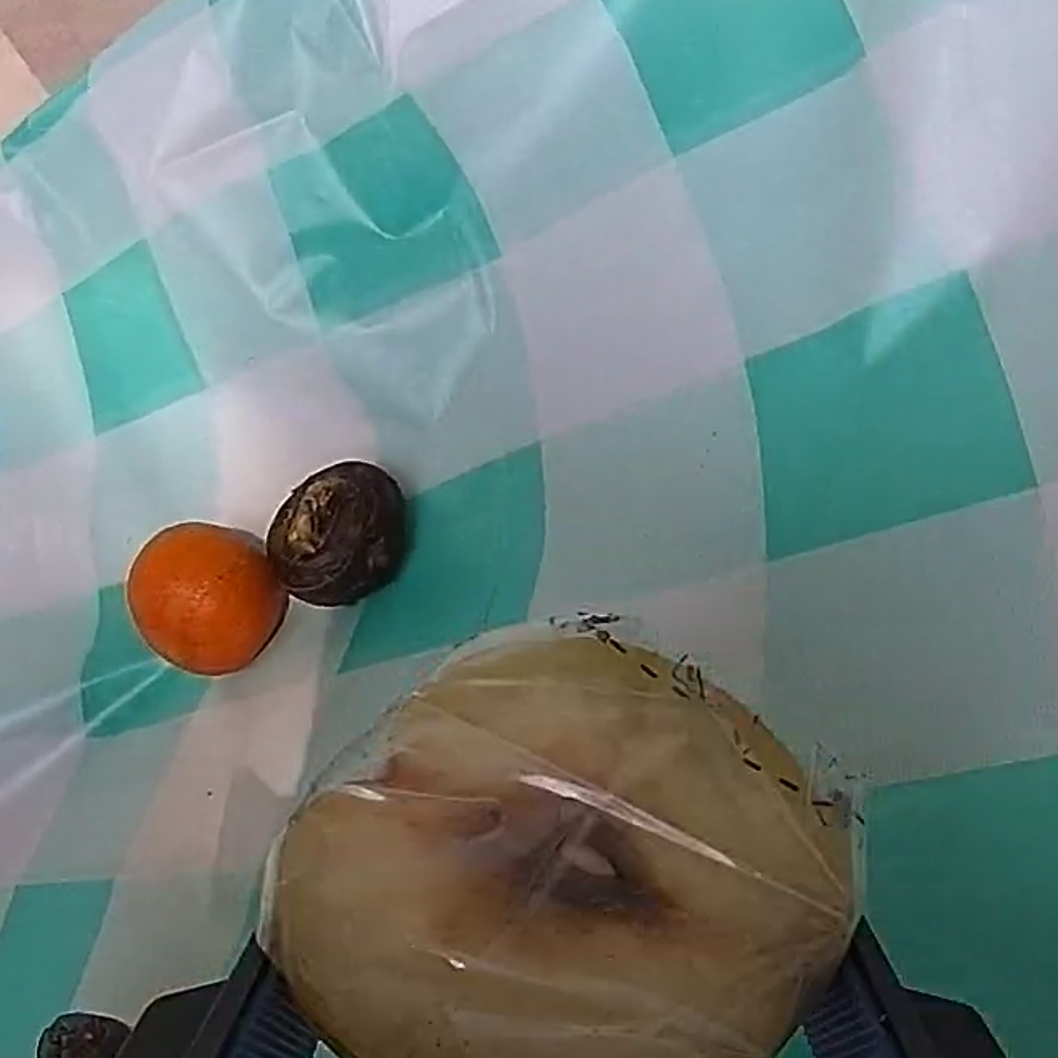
> Would a ruler show the dark fruit at pixel [336, 537] as wider than 8 centimetres?
no
> What is the depth value of the tangerine at pixel [203, 588]? A rough figure will do.
25 centimetres
> Tell me how far into the scene the dark fruit at pixel [336, 537] sits, measured from the camera. A rough figure will do.
25 centimetres
